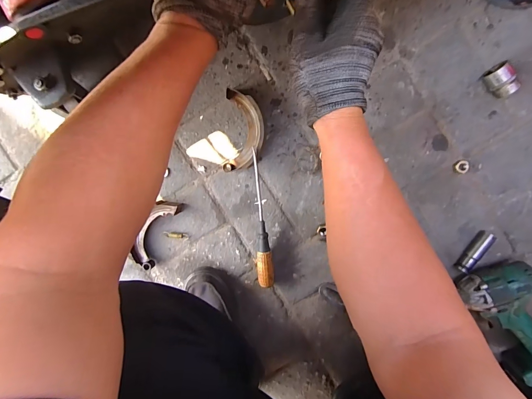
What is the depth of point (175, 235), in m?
0.593
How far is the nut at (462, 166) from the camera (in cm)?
53.1
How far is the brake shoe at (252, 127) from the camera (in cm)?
54.8
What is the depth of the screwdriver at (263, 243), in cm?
56.1
